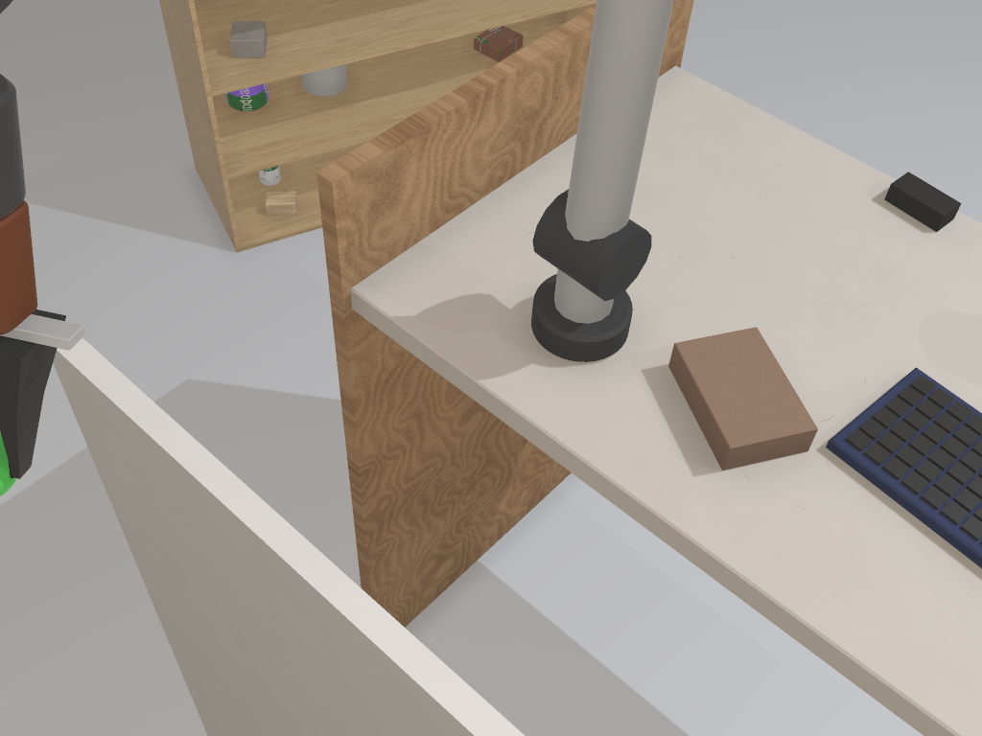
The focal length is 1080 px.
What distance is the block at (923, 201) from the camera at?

roughly 111.7 cm

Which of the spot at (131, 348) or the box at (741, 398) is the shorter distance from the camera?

the box at (741, 398)

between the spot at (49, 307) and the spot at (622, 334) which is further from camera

the spot at (49, 307)

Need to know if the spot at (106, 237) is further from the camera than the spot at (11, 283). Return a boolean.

true

